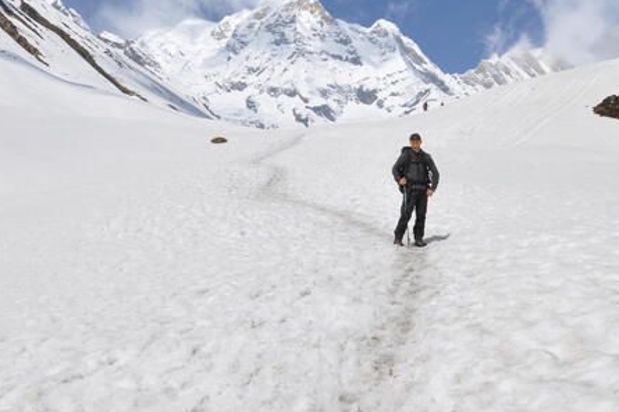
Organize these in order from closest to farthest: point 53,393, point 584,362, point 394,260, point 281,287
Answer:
point 584,362, point 53,393, point 281,287, point 394,260

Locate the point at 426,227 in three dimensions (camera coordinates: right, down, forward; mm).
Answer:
(3756, 673, 14950)

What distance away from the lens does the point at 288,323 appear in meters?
8.01

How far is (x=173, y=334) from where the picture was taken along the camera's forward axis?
307 inches

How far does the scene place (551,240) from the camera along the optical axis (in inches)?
404

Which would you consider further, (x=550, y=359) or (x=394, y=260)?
(x=394, y=260)

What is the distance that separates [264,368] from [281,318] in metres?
1.55

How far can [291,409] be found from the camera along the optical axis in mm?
5845

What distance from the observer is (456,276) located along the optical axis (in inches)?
381

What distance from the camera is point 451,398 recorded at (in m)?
5.49

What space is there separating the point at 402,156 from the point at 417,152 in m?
0.45

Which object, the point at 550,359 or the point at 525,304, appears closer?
the point at 550,359

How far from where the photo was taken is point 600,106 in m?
31.4

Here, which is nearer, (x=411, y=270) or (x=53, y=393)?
(x=53, y=393)

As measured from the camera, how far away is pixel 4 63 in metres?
58.0

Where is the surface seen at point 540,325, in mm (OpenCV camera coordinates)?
(3221, 1648, 6495)

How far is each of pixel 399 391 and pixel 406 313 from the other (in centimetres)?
249

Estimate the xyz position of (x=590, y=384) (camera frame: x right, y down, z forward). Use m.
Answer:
(2.92, 1.85, 4.85)

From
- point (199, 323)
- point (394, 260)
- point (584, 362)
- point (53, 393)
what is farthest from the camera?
point (394, 260)

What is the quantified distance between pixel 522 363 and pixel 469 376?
65cm

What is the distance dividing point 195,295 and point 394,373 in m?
4.62

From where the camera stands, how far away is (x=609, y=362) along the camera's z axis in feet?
16.7

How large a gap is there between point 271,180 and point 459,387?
19.4 meters
